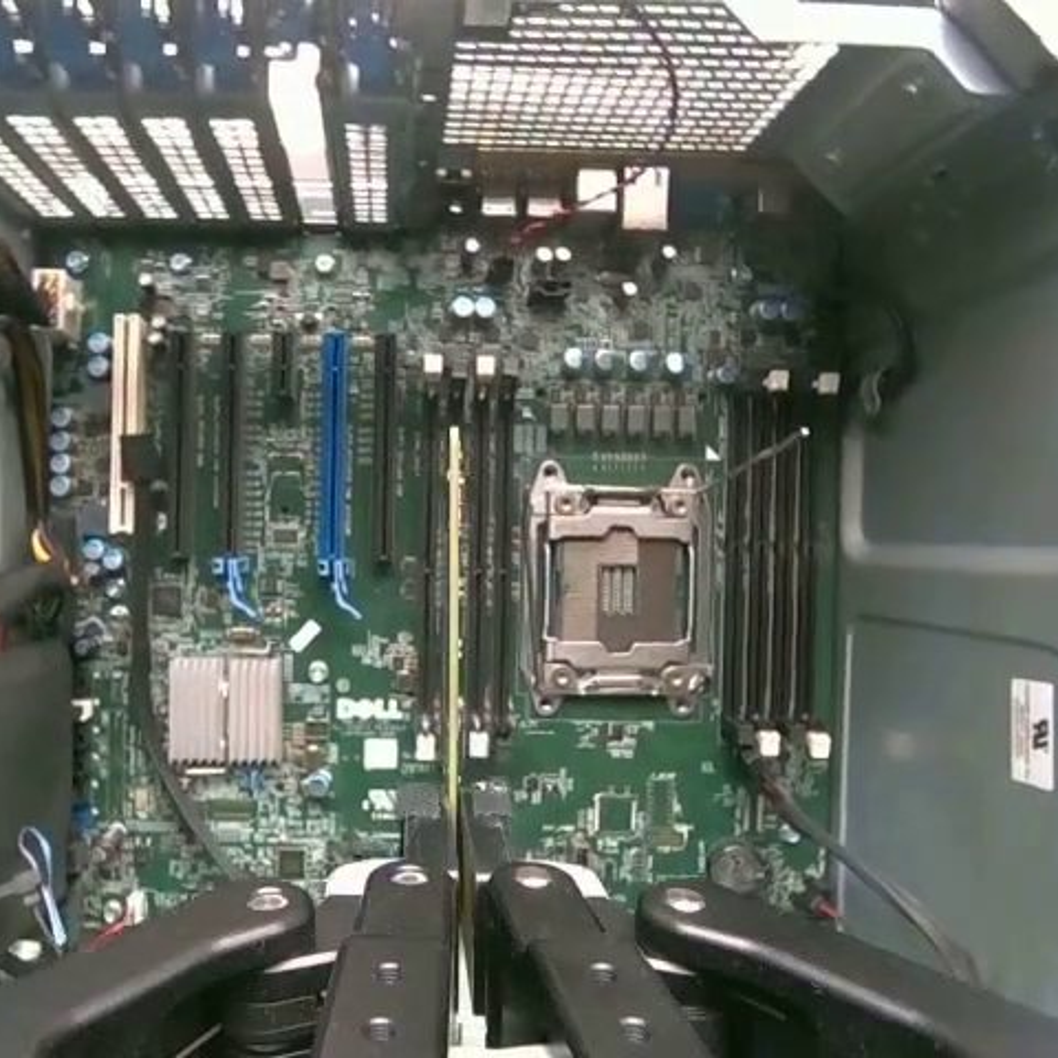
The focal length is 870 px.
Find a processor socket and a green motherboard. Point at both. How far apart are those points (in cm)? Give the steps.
Processor socket: at (618, 560), depth ≈ 34.8 cm
Green motherboard: at (369, 627), depth ≈ 35.0 cm
Gap in the image plane ≈ 10.3 cm
Depth gap = 35.0 - 34.8 = 0.2 cm
Total distance = √(gap in the image plane² + depth gap²) = √(10.3² + 0.2²) = 10.3 cm
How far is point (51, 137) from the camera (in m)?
0.270
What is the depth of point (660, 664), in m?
0.346
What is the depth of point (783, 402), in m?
0.349
